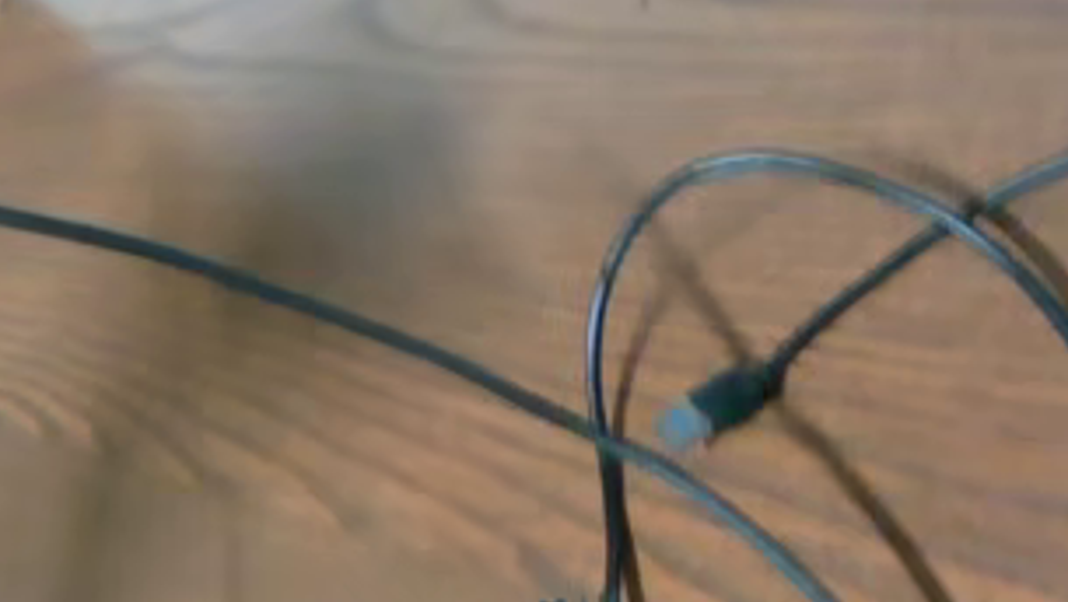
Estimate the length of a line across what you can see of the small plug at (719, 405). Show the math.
Real size ≈ 3.5 cm
Edges: (667, 440), (769, 372)
Size in the image = √((769 - 667)² + (440 - 372)²) = 123 px
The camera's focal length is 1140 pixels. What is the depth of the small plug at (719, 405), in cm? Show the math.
Depth = focal length · real size / size in the image = 1140 · 3.5 / 123 = 32.4 cm
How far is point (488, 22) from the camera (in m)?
0.489
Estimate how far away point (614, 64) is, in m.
0.425
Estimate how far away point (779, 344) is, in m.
0.318
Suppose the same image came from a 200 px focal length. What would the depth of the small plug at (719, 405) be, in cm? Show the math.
Depth = focal length · real size / size in the image = 200 · 3.5 / 123 = 5.7 cm
